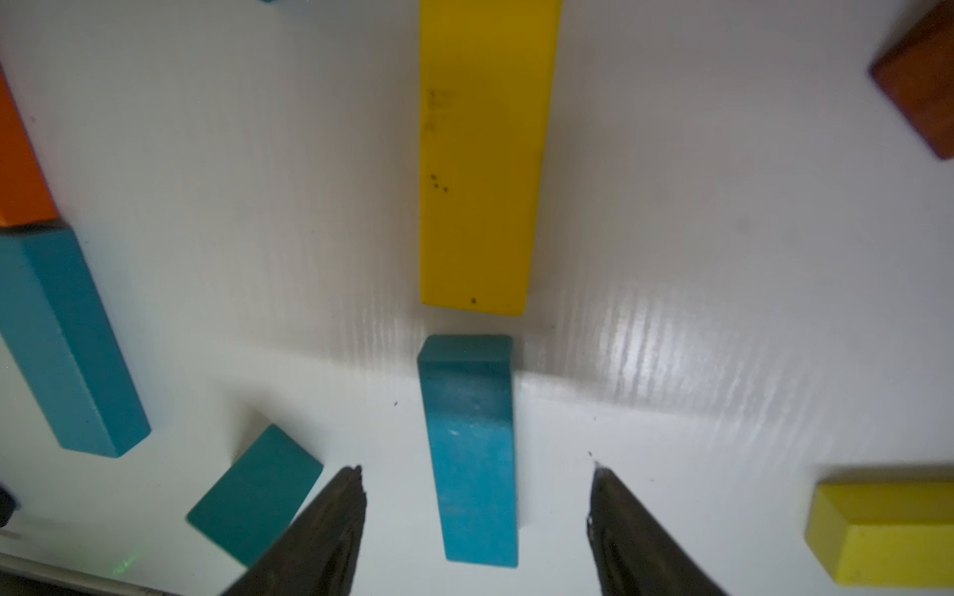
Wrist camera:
Moving straight along its axis, the tool tip reaches the level of the long yellow bar seen at (480, 155) after 22 millimetres.
The teal matte bar seen at (473, 453) sits 16 millimetres from the gripper's fingertips.
The up/down move of the end effector in its own frame that lines it up with the long yellow bar seen at (480, 155) is 80 millimetres up.
The lateral offset of the long yellow bar seen at (480, 155) from the gripper fingertips is 1 millimetre to the right.
